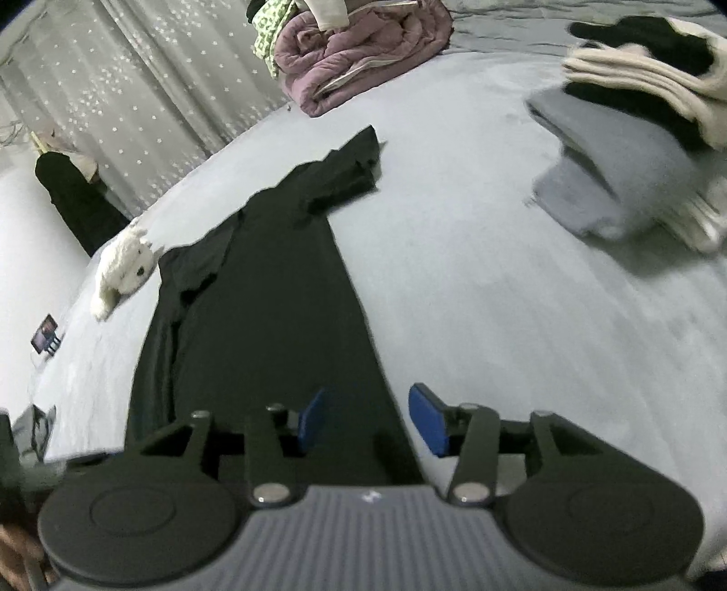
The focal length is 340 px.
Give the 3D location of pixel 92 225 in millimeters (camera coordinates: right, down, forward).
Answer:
(-2254, -707, 1958)

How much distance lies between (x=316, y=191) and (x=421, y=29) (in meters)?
0.760

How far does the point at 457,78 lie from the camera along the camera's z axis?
530mm

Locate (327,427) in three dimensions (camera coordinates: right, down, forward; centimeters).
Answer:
(-2.8, 7.4, 20.8)

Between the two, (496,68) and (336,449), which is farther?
(496,68)

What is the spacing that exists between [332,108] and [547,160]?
0.732 meters

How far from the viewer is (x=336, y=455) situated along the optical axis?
192 mm

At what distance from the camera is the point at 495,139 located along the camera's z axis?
1.107ft

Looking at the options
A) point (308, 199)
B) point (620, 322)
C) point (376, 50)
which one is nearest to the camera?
point (620, 322)

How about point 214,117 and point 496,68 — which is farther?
point 214,117

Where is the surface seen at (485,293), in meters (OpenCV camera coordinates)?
(0.078, -0.013, 0.220)

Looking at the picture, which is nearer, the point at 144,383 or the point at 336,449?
the point at 336,449

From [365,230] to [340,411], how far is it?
0.191 metres

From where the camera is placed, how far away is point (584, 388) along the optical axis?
0.150 m

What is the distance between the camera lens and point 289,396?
0.788 feet

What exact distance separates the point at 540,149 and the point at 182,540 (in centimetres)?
38.3

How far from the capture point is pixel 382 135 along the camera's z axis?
1.598 feet

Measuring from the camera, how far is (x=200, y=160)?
7.108 ft

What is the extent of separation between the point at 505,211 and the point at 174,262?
1.769 feet

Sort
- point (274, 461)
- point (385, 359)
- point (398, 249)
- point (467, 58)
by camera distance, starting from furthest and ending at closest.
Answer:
point (467, 58) → point (398, 249) → point (385, 359) → point (274, 461)

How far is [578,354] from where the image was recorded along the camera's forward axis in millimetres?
163

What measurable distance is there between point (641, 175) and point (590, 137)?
4.4 centimetres

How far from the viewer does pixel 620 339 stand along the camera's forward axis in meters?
0.153
